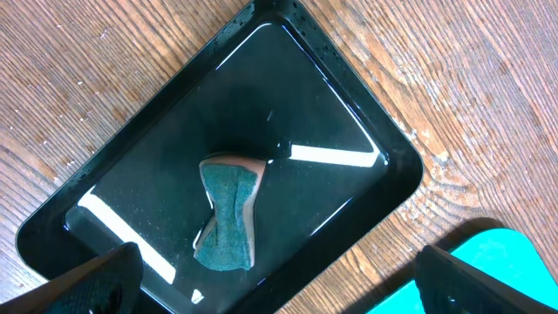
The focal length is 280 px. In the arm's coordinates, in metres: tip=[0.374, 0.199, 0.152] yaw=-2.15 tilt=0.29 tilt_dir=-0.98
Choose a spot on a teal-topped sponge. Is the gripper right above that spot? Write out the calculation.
Teal-topped sponge: at (229, 214)
Where the gripper would land: (259, 170)
Gap right in the picture ~ -0.024 m
Gap up in the picture ~ -0.033 m
Picture right, in the arm's axes = (cos(yaw), sin(yaw)) = (cos(-2.15), sin(-2.15)) = (-0.547, -0.837)
Picture up, in the arm's axes = (-sin(yaw), cos(yaw)) = (0.837, -0.547)
Move = gap right * picture right + gap up * picture up = -0.024 * (-0.547, -0.837) + (-0.033) * (0.837, -0.547) = (-0.014, 0.038) m
Goal = tip + move = (0.374, 0.199) + (-0.014, 0.038) = (0.360, 0.237) m
Length of the move = sqrt((-0.014)**2 + 0.038**2) = 0.040 m
Lined up (within 0.02 m)? 0.040 >= 0.02, so no
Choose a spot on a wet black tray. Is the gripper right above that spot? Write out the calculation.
Wet black tray: at (349, 113)
Where the gripper would land: (259, 170)
Gap right in the picture ~ 0.079 m
Gap up in the picture ~ 0.044 m
Picture right, in the arm's axes = (cos(yaw), sin(yaw)) = (cos(-2.15), sin(-2.15)) = (-0.547, -0.837)
Picture up, in the arm's axes = (-sin(yaw), cos(yaw)) = (0.837, -0.547)
Move = gap right * picture right + gap up * picture up = 0.079 * (-0.547, -0.837) + 0.044 * (0.837, -0.547) = (-0.006, -0.090) m
Goal = tip + move = (0.374, 0.199) + (-0.006, -0.090) = (0.368, 0.109) m
Length of the move = sqrt((-0.006)**2 + (-0.090)**2) = 0.090 m
Lined up (within 0.02 m)? 0.090 >= 0.02, so no
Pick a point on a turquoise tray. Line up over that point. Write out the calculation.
Turquoise tray: at (513, 258)
Where the gripper would land: (259, 170)
Gap right in the picture ~ 0.265 m
Gap up in the picture ~ -0.104 m
Picture right, in the arm's axes = (cos(yaw), sin(yaw)) = (cos(-2.15), sin(-2.15)) = (-0.547, -0.837)
Picture up, in the arm's axes = (-sin(yaw), cos(yaw)) = (0.837, -0.547)
Move = gap right * picture right + gap up * picture up = 0.265 * (-0.547, -0.837) + (-0.104) * (0.837, -0.547) = (-0.232, -0.165) m
Goal = tip + move = (0.374, 0.199) + (-0.232, -0.165) = (0.142, 0.034) m
Length of the move = sqrt((-0.232)**2 + (-0.165)**2) = 0.285 m
Lined up before the move (within 0.02 m)? 0.285 >= 0.02, so no
